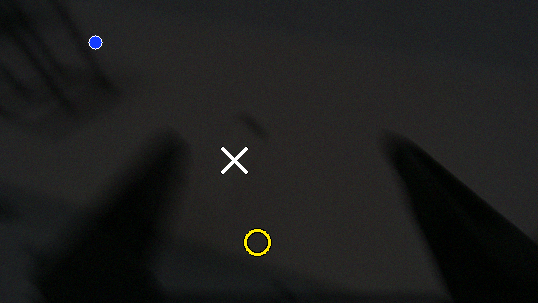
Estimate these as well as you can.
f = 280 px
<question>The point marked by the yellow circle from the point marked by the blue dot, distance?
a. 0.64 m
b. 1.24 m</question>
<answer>a.</answer>
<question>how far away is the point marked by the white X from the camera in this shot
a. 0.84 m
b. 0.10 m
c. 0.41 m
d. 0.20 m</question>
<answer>c.</answer>
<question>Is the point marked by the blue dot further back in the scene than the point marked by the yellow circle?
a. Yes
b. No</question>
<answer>a.</answer>
